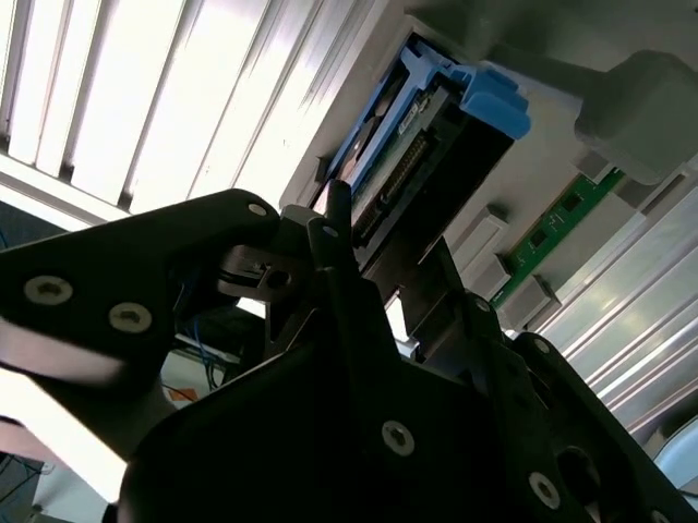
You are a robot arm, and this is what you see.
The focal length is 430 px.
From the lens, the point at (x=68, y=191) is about 289 mm away.
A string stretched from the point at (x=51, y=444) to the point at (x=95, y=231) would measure 37 mm.
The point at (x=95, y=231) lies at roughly 80 mm from the camera.
